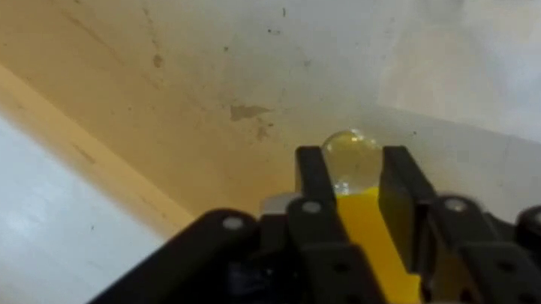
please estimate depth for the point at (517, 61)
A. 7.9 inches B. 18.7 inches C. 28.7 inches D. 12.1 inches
A.
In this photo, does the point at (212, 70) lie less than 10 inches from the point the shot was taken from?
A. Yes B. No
A.
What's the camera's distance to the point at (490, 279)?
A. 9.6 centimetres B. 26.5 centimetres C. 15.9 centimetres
A.
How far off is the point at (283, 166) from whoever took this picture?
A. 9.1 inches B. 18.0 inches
A.
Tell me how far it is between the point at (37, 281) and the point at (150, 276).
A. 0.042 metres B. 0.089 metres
B.
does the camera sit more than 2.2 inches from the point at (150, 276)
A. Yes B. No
A.
